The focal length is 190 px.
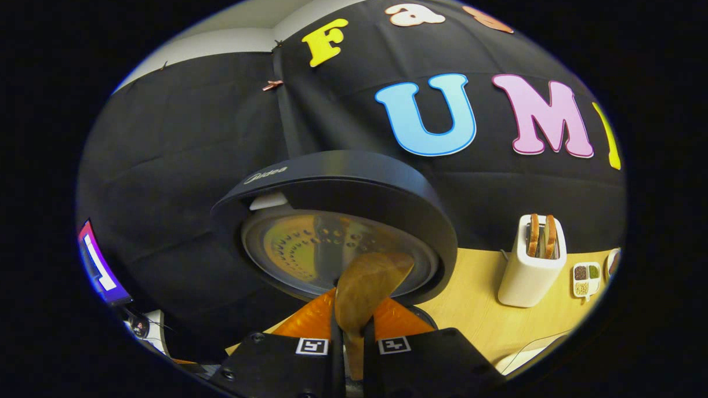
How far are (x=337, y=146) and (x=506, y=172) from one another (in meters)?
0.685

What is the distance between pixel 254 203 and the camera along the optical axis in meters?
0.109

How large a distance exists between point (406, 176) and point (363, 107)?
676 millimetres

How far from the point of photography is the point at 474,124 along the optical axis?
475mm

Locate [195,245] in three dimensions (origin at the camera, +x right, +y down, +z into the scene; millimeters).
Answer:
(-672, 216, 541)

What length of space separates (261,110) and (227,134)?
23.6cm

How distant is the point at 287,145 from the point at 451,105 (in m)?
0.780

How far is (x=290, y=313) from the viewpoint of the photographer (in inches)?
32.93

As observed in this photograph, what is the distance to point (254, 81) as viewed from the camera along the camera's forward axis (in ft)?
2.329

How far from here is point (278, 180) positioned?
9.8 cm

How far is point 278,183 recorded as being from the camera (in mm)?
97

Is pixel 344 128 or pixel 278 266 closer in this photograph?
pixel 278 266

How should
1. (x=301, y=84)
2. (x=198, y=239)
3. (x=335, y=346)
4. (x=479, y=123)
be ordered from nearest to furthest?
1. (x=335, y=346)
2. (x=479, y=123)
3. (x=198, y=239)
4. (x=301, y=84)

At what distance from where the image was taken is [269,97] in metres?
0.791

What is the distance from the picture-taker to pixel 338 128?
0.743 m

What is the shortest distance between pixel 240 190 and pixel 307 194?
0.049 meters

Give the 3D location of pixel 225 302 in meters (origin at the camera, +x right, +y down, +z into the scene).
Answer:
(-0.616, 0.559, 0.590)

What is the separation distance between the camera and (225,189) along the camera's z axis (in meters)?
0.665

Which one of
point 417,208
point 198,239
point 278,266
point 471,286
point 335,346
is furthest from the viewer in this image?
point 198,239

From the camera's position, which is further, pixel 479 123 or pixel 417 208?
pixel 479 123

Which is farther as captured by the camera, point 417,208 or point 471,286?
point 471,286

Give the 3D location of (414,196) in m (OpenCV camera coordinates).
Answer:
(0.032, -0.002, 0.094)

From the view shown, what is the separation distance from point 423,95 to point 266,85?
2.720 ft
